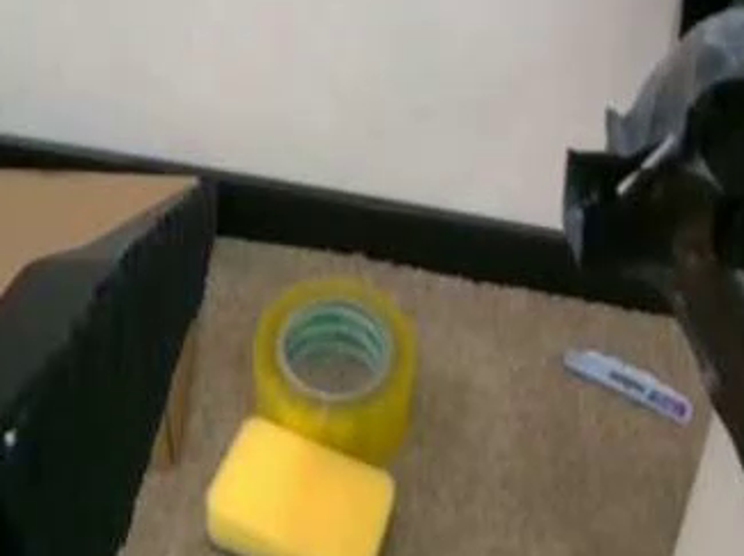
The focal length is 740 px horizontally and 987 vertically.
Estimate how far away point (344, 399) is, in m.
0.523
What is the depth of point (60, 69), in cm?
63.8
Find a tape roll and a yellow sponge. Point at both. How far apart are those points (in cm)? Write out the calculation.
Tape roll: at (335, 351), depth: about 59.9 cm
Yellow sponge: at (298, 506), depth: about 48.1 cm
Offset across the image: about 6.0 cm
Depth offset = 59.9 - 48.1 = 11.8 cm
Distance = sqrt(offset across the image^2 + depth offset^2) = sqrt(6.0^2 + 11.8^2) = 13.2 cm
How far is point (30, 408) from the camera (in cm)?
7.5
